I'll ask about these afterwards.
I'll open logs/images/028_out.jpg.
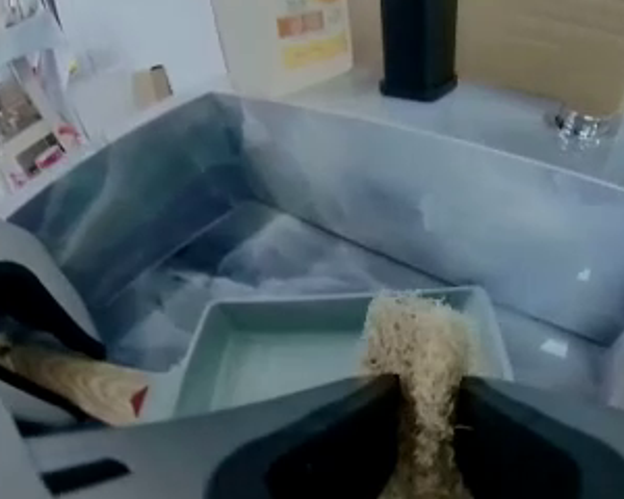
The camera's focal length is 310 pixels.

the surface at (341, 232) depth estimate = 0.307 m
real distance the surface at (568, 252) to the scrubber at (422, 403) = 0.130 m
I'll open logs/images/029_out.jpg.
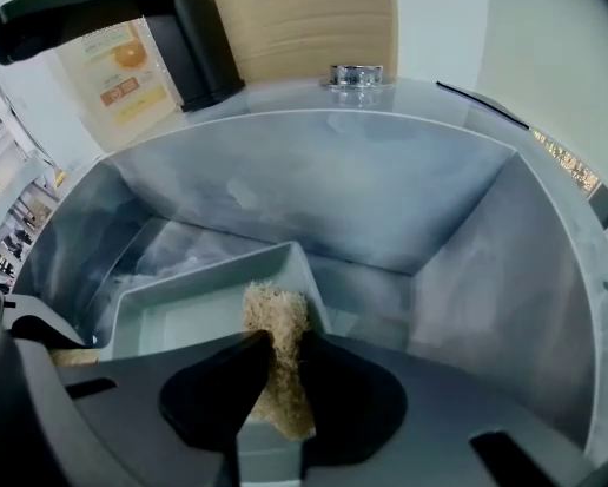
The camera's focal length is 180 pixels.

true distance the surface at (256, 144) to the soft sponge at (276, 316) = 0.101 m
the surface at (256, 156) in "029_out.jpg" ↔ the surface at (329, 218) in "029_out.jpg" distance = 0.065 m
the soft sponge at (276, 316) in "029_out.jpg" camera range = 0.100 m
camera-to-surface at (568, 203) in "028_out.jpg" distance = 0.122 m
